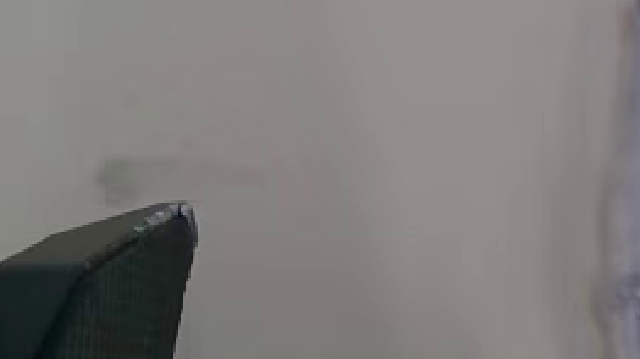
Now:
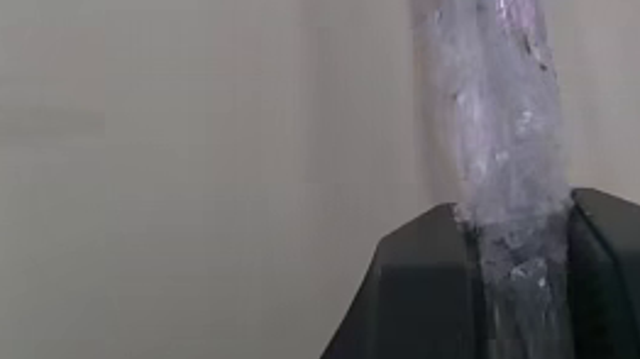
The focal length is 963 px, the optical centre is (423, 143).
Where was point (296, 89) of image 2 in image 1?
[431, 148]
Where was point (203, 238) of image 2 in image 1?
[371, 252]
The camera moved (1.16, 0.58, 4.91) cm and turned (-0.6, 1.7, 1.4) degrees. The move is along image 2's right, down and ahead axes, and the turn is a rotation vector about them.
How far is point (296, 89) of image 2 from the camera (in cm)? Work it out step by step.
In image 1: (431, 148)
Lens distortion: small
Corrected for the turn = (431, 148) rotated by (0.6, -1.7, -1.4) degrees = (402, 138)
Shift in x = 402 - 296 = 106 px
Pixels from centre = 402 - 423 = -21 px
Depth = (focal length * move right - pixels from centre * move ahead) / shift = (963 * 1.16 - (-21) * 4.91) / 106 = (1117.08 - (-103.11)) / 106 = 1220.19 / 106 = 11.5 cm
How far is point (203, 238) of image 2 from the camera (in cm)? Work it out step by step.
In image 1: (371, 252)
Lens distortion: small
Corrected for the turn = (371, 252) rotated by (0.6, -1.7, -1.4) degrees = (345, 244)
Shift in x = 345 - 203 = 142 px
Pixels from centre = 345 - 423 = -78 px
Depth = (focal length * move right - pixels from centre * move ahead) / shift = (963 * 1.16 - (-78) * 4.91) / 142 = (1117.08 - (-382.98)) / 142 = 1500.06 / 142 = 10.6 cm
